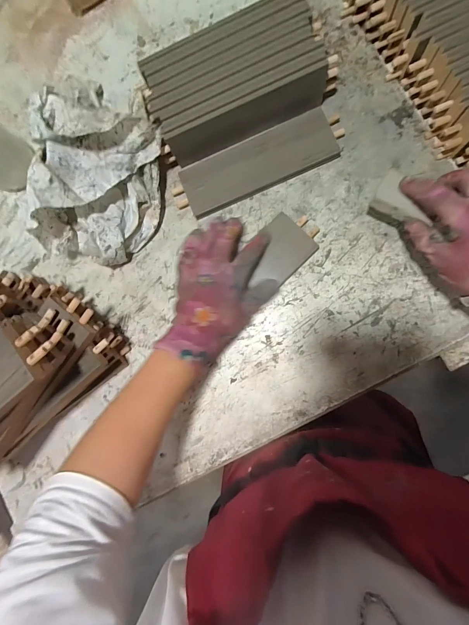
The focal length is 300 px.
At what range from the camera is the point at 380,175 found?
38.5 cm

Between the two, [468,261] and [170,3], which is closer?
[468,261]

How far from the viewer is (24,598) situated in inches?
7.56

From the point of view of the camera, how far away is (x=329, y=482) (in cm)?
20.5

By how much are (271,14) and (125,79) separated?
0.218m

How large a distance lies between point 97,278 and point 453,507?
17.60 inches

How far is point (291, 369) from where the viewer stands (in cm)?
38.6

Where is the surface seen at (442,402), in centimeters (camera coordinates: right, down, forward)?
(84.7, 36.8, 123.1)

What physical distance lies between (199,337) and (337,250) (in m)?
0.211

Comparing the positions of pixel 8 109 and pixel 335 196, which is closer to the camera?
pixel 335 196

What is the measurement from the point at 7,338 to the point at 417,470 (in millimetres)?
367

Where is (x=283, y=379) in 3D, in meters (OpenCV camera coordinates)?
(0.063, 0.086, 0.386)

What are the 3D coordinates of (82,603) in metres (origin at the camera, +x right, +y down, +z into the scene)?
(-0.096, 0.184, 0.190)

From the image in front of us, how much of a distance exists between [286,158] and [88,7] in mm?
374

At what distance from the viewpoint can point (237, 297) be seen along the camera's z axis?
0.339m

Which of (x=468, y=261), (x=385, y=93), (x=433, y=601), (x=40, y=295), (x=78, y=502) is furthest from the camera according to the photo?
(x=385, y=93)

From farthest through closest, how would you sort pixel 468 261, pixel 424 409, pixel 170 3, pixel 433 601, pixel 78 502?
pixel 424 409 → pixel 170 3 → pixel 468 261 → pixel 78 502 → pixel 433 601

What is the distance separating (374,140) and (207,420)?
423mm

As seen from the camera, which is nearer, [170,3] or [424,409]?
[170,3]

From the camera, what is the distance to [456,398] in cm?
119.4

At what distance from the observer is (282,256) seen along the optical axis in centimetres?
38.3

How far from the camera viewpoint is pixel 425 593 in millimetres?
153

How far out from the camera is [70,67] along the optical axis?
445 mm
